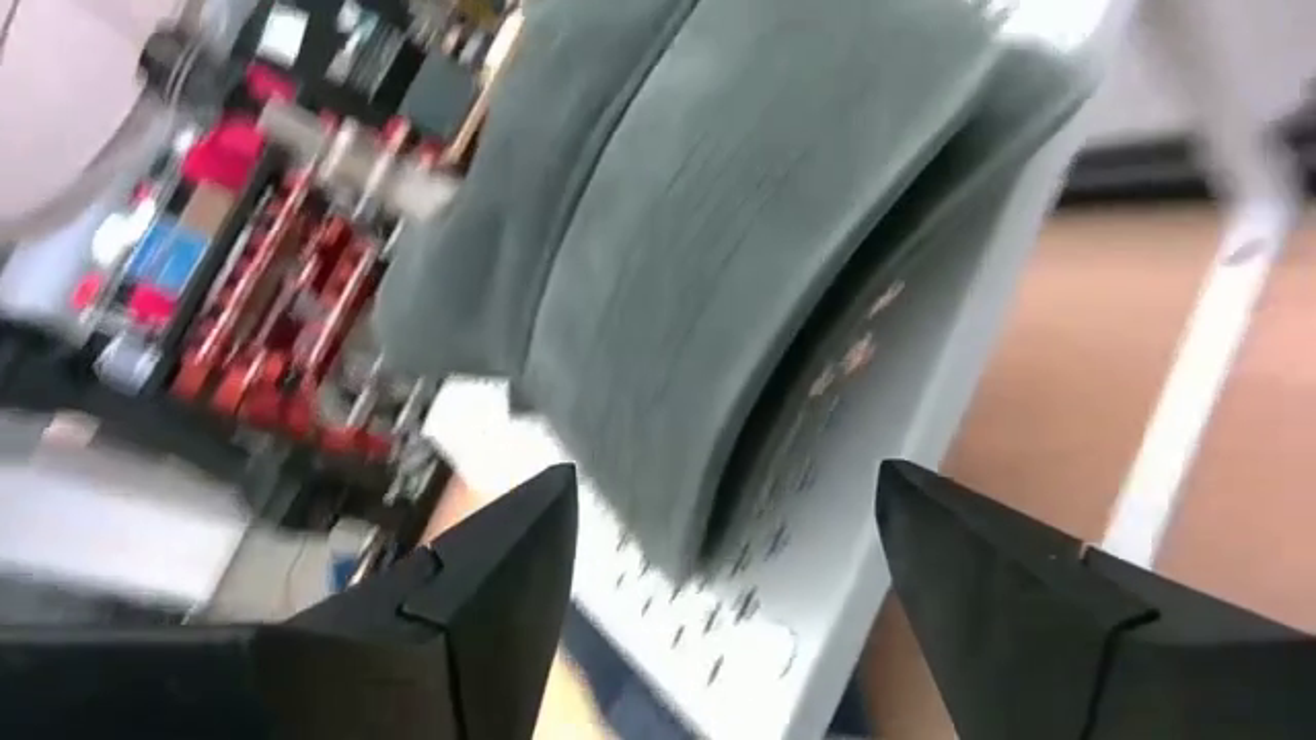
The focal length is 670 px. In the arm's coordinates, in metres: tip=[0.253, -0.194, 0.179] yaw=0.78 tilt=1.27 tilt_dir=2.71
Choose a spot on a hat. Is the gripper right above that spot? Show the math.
Hat: at (743, 245)
Where the gripper would land: (1163, 708)
Gap right in the picture ≈ 0.011 m (as if seen from straight overhead; perspective puts the point's pixel left of the landing spot)
Gap up in the picture ≈ 0.054 m
Picture right, in the arm's axes = (cos(yaw), sin(yaw)) = (cos(0.78), sin(0.78)) = (0.711, 0.703)
Picture up, in the arm's axes = (-sin(yaw), cos(yaw)) = (-0.703, 0.711)
Move = gap right × picture right + gap up × picture up = 0.011 × (0.711, 0.703) + 0.054 × (-0.703, 0.711) = (-0.030, 0.046) m
Target = tip + move = (0.253, -0.194) + (-0.030, 0.046) = (0.223, -0.148) m
Distance to move = √((-0.030)² + 0.046²) = 0.055 m
Lined up (within 0.02 m)? 0.055 ≥ 0.02, so no
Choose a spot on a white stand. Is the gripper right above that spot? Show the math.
White stand: at (839, 531)
Where the gripper would land: (1163, 708)
Gap right in the picture ≈ -0.006 m
Gap up in the picture ≈ 0.011 m
Picture right, in the arm's axes = (cos(yaw), sin(yaw)) = (cos(0.78), sin(0.78)) = (0.711, 0.703)
Picture up, in the arm's axes = (-sin(yaw), cos(yaw)) = (-0.703, 0.711)
Move = gap right × picture right + gap up × picture up = -0.006 × (0.711, 0.703) + 0.011 × (-0.703, 0.711) = (-0.012, 0.004) m
Target = tip + move = (0.253, -0.194) + (-0.012, 0.004) = (0.241, -0.190) m
Distance to move = √((-0.012)² + 0.004²) = 0.013 m
Lined up (within 0.02 m)? 0.013 < 0.02, so yes
